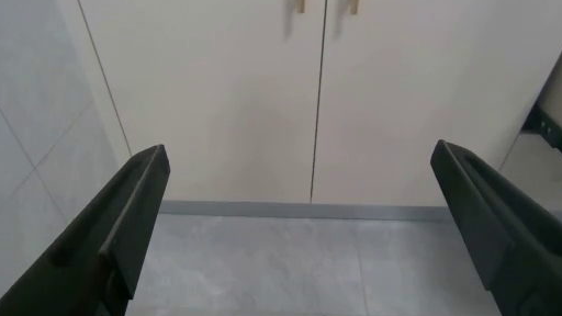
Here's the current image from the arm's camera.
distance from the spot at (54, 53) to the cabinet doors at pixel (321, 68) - 45.0 cm.
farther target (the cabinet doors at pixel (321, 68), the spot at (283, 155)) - The spot at (283, 155).
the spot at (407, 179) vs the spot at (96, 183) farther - The spot at (407, 179).
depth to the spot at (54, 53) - 58.6 cm.
